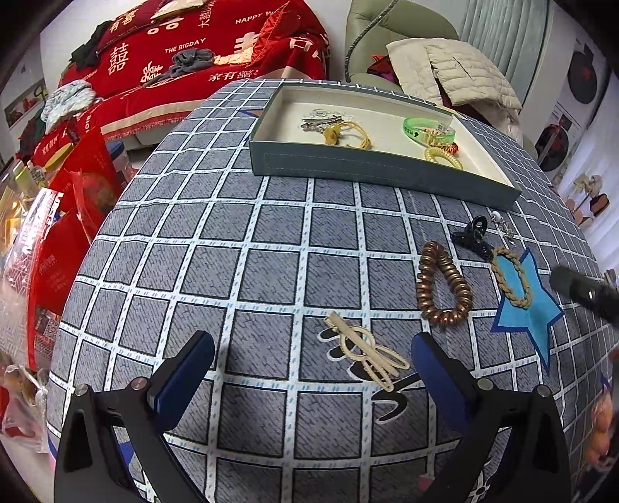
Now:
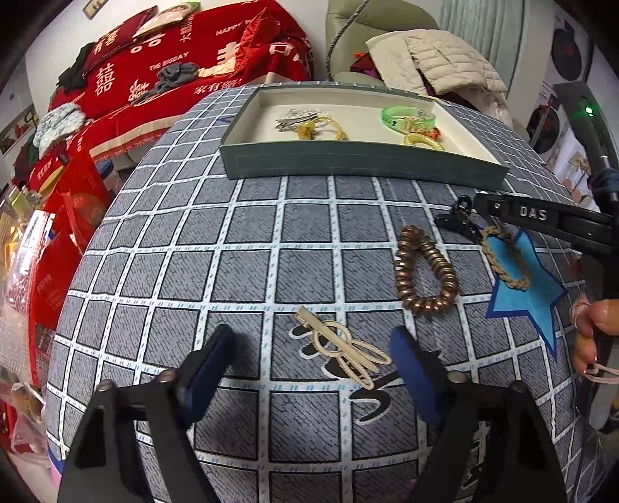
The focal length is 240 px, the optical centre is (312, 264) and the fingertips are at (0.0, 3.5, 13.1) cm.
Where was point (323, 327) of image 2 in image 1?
[351, 332]
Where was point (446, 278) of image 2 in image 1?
[462, 293]
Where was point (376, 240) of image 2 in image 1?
[399, 252]
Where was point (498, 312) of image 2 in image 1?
[502, 327]
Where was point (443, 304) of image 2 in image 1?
[458, 317]
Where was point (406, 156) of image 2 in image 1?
[426, 171]
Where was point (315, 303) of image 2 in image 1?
[343, 309]
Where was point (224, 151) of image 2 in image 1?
[252, 146]
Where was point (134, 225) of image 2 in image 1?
[152, 213]
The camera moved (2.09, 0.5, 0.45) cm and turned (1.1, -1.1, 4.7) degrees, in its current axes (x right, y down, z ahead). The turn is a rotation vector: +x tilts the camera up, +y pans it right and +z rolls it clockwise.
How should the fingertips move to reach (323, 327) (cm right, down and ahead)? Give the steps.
Match in image 1: (351, 332)
Lens distortion: small
Without the rotation = (351, 332) rotated by (-1.1, 1.1, -4.7) degrees = (362, 334)
Parallax in x = 362 - 323 = 39 px
Pixels from centre = 362 - 312 = 50 px
Depth = (focal length × move right - pixels from centre × move ahead) / parallax = (240 × 2.09 - 50 × 0.45) / 39 = (501.6 - 22.5) / 39 = 479.1 / 39 = 12.3 cm
Right of the camera = (x - centre x) × depth / focal length = (323 - 312) × 12.3 / 240 = 0.6 cm
Down from the camera = (y - centre y) × depth / focal length = (327 - 264) × 12.3 / 240 = 3.2 cm
From the fingertips = (right, down, depth) - fingertips = (0.6, 3.2, 12.3) - (0.0, 3.5, 13.1) = (0.6, -0.3, -0.8) cm
Between the fingers? yes
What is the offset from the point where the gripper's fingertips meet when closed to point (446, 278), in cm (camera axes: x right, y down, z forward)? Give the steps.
Match in image 1: (462, 293)
Lens distortion: too large to triangulate
Estimated depth ≈ 12.1 cm
Right of the camera ≈ 7.6 cm
Down from the camera ≈ 0.8 cm
From the fingertips = (right, down, depth) - fingertips = (7.6, 0.8, 12.1) - (0.0, 3.5, 13.1) = (7.6, -2.7, -1.0) cm
Between the fingers? no
